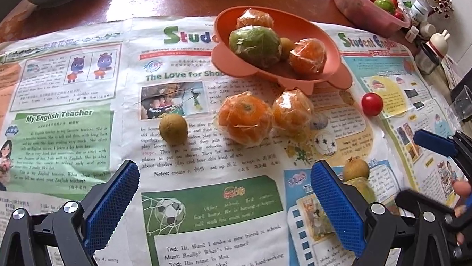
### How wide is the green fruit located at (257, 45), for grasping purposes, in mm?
52 mm.

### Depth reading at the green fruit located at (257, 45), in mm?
191 mm.

